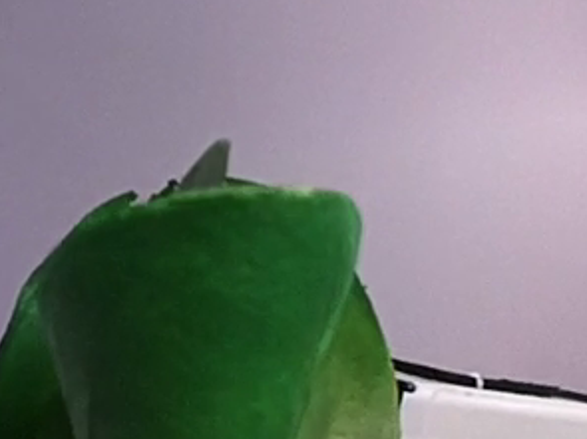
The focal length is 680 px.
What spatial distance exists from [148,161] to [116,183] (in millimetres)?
42

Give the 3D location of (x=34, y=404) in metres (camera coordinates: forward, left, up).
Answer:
(0.113, 0.045, -0.034)

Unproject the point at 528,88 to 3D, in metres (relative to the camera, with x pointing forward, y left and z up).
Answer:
(0.628, -0.231, 0.123)

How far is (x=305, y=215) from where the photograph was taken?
3.30 inches

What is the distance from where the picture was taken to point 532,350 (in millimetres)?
610

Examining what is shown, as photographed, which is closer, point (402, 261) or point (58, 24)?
point (402, 261)

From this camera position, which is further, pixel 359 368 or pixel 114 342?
pixel 359 368

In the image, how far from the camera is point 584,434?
0.332 m

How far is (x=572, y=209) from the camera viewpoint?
2.011 feet

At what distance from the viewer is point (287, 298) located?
7.9 cm

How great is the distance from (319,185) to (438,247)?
129 millimetres

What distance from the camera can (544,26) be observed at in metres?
0.629

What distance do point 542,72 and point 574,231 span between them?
15.4 centimetres

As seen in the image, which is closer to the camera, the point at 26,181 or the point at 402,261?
the point at 402,261

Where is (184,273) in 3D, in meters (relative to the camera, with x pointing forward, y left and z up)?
(0.076, 0.012, -0.006)

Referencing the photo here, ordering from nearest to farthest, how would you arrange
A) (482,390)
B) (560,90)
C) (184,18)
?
(482,390) < (560,90) < (184,18)

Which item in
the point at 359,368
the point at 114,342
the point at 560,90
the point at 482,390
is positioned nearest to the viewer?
the point at 114,342

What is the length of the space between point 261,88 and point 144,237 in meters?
0.611

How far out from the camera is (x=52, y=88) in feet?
2.359

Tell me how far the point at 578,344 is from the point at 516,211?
0.139 metres

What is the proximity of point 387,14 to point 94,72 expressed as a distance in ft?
1.056

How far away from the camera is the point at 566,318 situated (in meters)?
0.607

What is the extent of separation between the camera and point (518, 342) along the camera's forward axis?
613 mm
